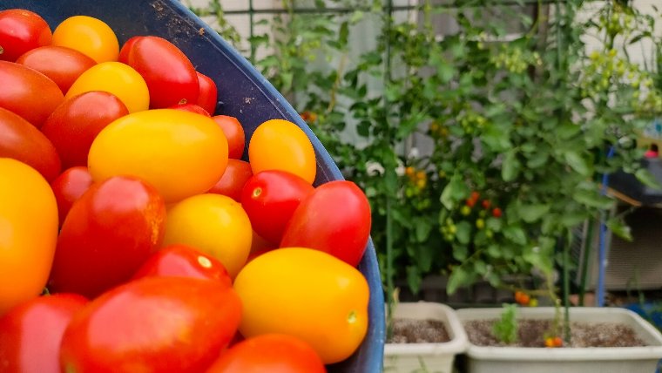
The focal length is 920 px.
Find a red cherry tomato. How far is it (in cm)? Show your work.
Position in the image: (107, 236)
Edge pixels: (59, 291), (151, 186)
Span in pixels = √((151 − 59)² + (291 − 186)²) = 140 px
Physical span ≈ 3.7 cm
Depth = focal length × physical span / span in pixels = 920 × 3.7 / 140 = 24.3 cm
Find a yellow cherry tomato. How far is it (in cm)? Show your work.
Position in the image: (162, 151)
Edge pixels: (91, 147), (226, 156)
Span in pixels = √((226 − 91)² + (156 − 147)²) = 135 px
Physical span ≈ 4.1 cm
Depth = focal length × physical span / span in pixels = 920 × 4.1 / 135 = 27.9 cm
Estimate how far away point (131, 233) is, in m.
0.243
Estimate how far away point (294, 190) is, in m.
0.294
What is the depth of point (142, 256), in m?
0.249
